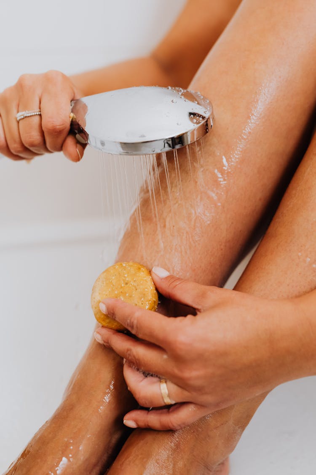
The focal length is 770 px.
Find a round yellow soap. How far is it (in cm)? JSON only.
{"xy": [124, 289], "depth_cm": 63.1}
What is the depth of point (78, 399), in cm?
64.8
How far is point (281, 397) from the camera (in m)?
0.809
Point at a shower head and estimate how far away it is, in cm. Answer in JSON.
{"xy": [141, 120], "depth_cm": 59.6}
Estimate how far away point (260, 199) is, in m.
0.690
